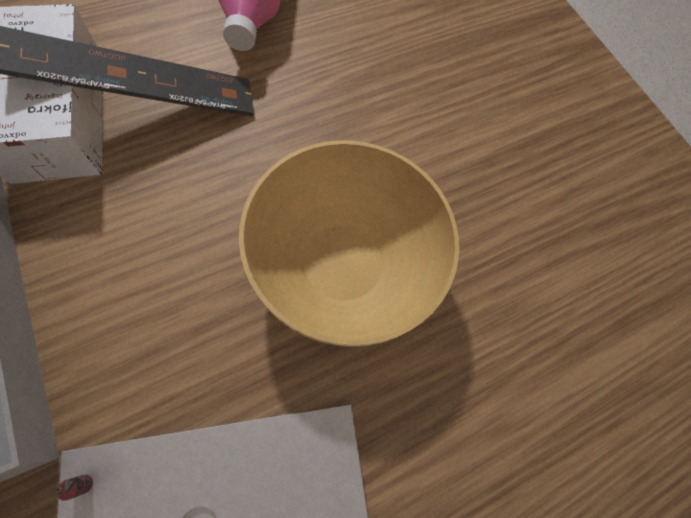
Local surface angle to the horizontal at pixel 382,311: 41°
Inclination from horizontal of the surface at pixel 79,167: 90°
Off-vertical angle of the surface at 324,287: 90°
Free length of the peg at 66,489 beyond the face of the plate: 2.2 cm
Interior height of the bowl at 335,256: 6.3 cm
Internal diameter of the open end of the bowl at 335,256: 15.6 cm
